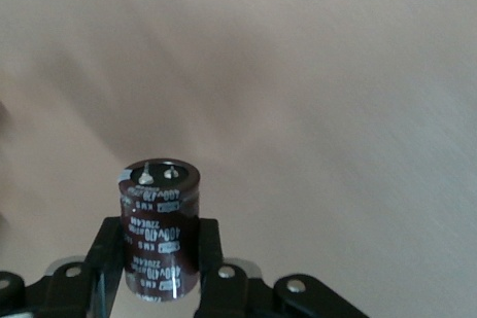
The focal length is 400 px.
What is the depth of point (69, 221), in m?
0.233
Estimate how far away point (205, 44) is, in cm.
18.0
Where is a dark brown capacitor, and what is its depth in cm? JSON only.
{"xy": [159, 223], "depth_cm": 13.1}
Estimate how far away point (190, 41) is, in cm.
18.2
